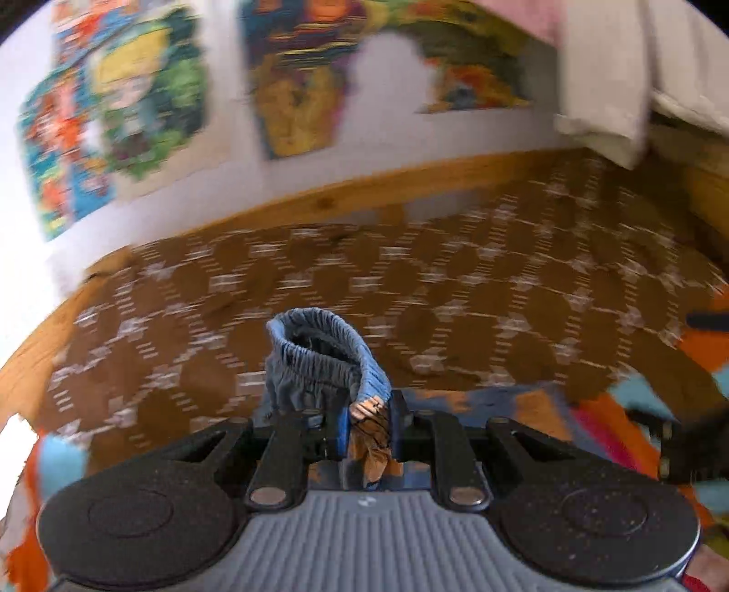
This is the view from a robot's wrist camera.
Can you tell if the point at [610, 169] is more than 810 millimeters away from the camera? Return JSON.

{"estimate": false}

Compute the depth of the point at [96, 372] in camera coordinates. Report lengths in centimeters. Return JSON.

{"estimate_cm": 27.5}

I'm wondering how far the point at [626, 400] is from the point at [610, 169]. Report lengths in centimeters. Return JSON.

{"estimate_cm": 37.7}

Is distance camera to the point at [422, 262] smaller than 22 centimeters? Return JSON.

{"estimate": false}

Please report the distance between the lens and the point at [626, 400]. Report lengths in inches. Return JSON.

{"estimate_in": 10.0}

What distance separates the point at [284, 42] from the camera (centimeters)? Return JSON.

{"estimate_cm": 42.9}

